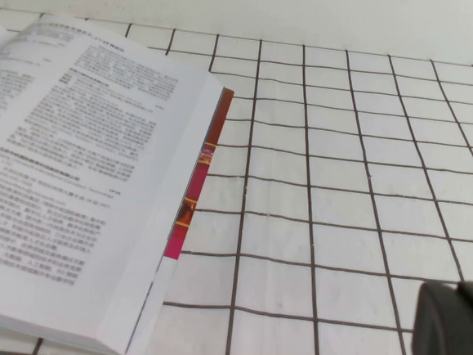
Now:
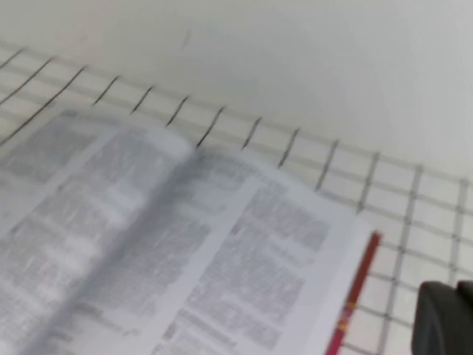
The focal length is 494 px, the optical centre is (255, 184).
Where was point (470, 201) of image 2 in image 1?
[315, 60]
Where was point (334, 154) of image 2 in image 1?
[175, 36]
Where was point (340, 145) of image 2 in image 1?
[179, 30]
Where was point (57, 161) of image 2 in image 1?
out of view
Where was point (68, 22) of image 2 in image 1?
out of view
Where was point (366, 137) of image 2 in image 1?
[204, 15]
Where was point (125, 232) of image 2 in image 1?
out of view
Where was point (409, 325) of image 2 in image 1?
[275, 151]
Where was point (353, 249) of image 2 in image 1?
[206, 100]
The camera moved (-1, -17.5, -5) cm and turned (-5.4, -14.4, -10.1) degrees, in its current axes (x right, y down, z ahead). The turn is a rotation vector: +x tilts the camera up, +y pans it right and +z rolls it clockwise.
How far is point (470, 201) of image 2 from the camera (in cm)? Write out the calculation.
Same point in image 1: (315, 60)
Lens distortion: small
Corrected for the turn = (315, 60) rotated by (5.4, 14.4, 10.1) degrees = (479, 24)
Disparity in y = 24 - 201 = -177 px
Pixels from centre = 24 - 184 = -160 px
Depth = (focal length * move down - pixels from centre * move ahead) / disparity = (494 * (-17.5) - (-160) * (-5)) / (-177) = (-8645 - 800) / (-177) = -9445 / (-177) = 53.4 cm
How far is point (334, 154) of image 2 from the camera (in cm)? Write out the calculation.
Same point in image 1: (175, 36)
Lens distortion: small
Corrected for the turn = (175, 36) rotated by (5.4, 14.4, 10.1) degrees = (331, -17)
Disparity in y = -17 - 154 = -171 px
Pixels from centre = -17 - 184 = -201 px
Depth = (focal length * move down - pixels from centre * move ahead) / disparity = (494 * (-17.5) - (-201) * (-5)) / (-171) = (-8645 - 1005) / (-171) = -9650 / (-171) = 56.4 cm
